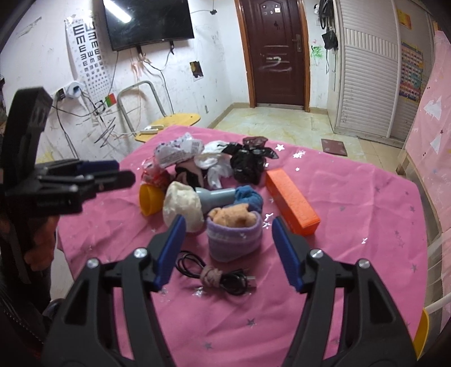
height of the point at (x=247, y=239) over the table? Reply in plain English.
Relative to the table, the height of the point at (x=247, y=239) is 3.2 centimeters.
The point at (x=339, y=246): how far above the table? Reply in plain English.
Relative to the table, the height of the point at (x=339, y=246) is 0.0 centimeters.
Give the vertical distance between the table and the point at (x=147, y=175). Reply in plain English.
The point at (x=147, y=175) is 4.8 centimeters above the table.
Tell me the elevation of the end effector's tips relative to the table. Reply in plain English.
To bring its tips level with the table, the hand must descend 5.3 centimeters.
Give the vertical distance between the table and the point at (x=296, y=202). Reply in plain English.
Relative to the table, the height of the point at (x=296, y=202) is 2.2 centimeters.
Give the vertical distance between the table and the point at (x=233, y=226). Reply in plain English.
Measured up from the table, the point at (x=233, y=226) is at 3.7 centimeters.
